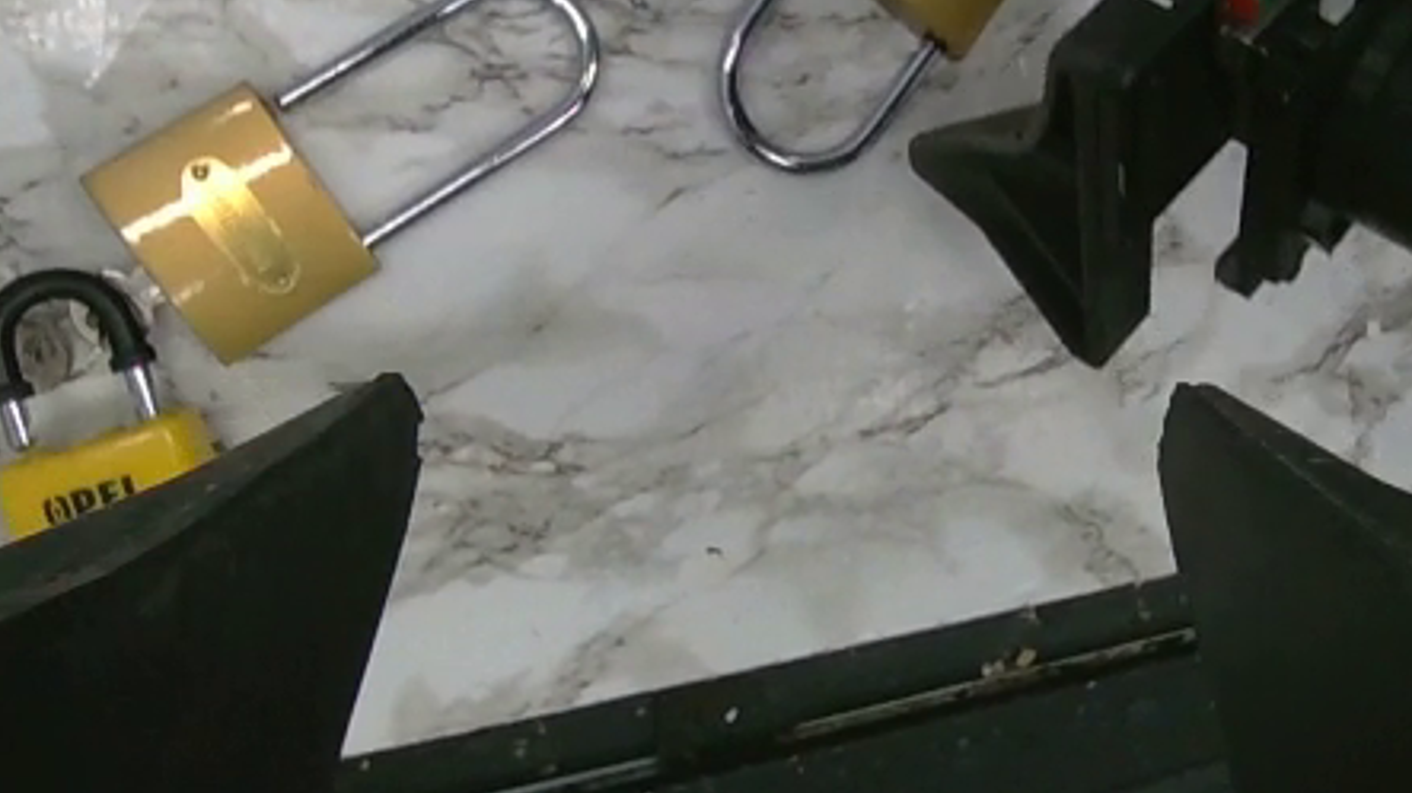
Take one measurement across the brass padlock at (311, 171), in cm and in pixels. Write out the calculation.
Physical size ≈ 12.5 cm
Edges: (151, 274), (576, 3)
Apparent size = √((576 - 151)² + (274 - 3)²) = 504 px
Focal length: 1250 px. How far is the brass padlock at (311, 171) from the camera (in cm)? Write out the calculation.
Distance = focal length · physical size / apparent size = 1250 · 12.5 / 504 = 31.0 cm
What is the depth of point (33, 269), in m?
0.305
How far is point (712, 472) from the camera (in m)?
0.366
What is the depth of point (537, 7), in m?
0.338
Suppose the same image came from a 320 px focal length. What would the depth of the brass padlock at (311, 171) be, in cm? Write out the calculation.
Distance = focal length · physical size / apparent size = 320 · 12.5 / 504 = 7.9 cm
